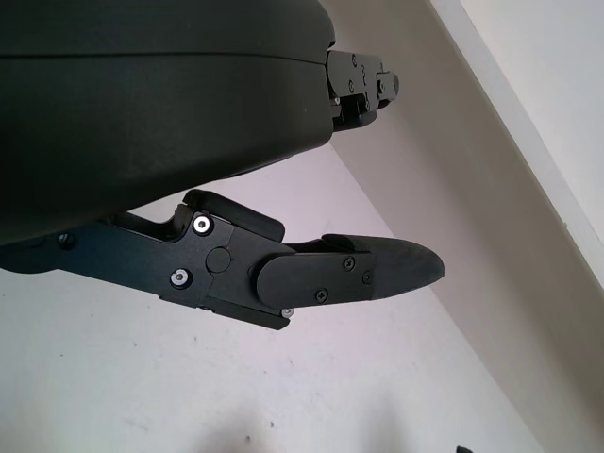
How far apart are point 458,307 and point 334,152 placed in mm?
343

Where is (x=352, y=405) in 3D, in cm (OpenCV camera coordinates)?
(4.5, 16.0, 32.5)

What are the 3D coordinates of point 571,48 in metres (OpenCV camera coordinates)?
(0.375, -0.243, 0.510)

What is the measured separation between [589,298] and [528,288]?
0.297 feet

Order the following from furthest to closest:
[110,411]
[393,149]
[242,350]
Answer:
[393,149]
[242,350]
[110,411]

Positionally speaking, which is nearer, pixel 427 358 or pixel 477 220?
pixel 427 358

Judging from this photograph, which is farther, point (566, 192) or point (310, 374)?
point (566, 192)

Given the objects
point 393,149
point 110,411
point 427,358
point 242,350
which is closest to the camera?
point 110,411

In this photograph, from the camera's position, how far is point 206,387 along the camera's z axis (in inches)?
8.98

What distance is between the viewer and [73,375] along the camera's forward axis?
0.176 m

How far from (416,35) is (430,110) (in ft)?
0.370

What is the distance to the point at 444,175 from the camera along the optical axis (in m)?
0.595

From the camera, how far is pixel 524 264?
604 millimetres

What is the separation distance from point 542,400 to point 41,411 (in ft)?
2.546

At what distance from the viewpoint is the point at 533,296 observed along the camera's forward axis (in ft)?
2.014

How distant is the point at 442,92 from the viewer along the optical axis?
1.852ft

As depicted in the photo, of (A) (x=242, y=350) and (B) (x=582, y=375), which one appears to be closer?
(A) (x=242, y=350)

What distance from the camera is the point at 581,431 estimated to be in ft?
2.169

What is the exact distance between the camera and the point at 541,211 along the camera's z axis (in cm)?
57.2

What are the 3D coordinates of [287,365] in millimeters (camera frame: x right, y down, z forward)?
(-11, 111, 288)

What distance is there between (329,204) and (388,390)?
227mm

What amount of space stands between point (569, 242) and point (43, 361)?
0.673 metres

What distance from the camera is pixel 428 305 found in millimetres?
554
